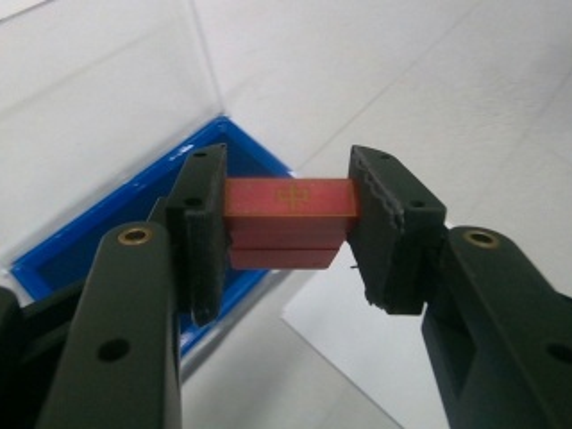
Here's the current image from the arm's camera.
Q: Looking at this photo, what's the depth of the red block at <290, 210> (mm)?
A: 101 millimeters
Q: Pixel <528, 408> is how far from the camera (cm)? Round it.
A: 5 centimeters
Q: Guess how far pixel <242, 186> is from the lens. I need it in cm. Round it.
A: 10 centimeters
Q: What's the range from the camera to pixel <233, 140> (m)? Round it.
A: 0.21 meters
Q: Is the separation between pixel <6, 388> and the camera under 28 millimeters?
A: no
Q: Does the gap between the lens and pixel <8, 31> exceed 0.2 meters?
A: no
